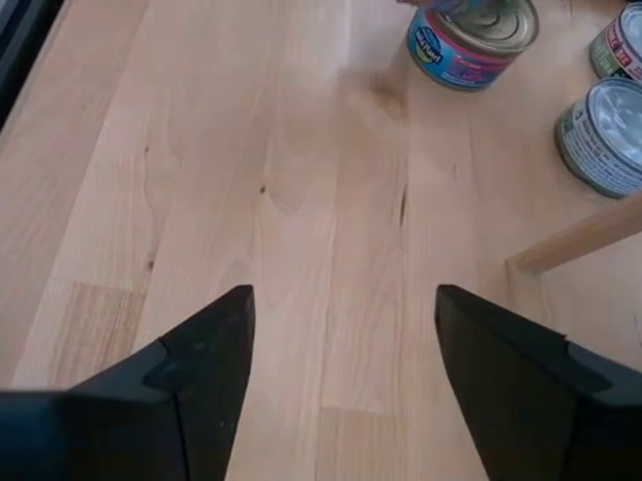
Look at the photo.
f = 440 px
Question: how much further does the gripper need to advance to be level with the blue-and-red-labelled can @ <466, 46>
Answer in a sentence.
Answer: The along-axis distance from the fingertips to the blue-and-red-labelled can @ <466, 46> works out to 22.2 centimetres.

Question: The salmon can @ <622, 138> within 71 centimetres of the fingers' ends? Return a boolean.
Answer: true

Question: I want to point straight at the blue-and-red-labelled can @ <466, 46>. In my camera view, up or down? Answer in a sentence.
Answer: As shown by the wrist cam, the gripper reaches the blue-and-red-labelled can @ <466, 46> in aim by moving up.

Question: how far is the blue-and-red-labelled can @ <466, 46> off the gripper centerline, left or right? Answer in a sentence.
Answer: The lateral shift required before the jaws line up with the blue-and-red-labelled can @ <466, 46> is 9.9 centimetres right.

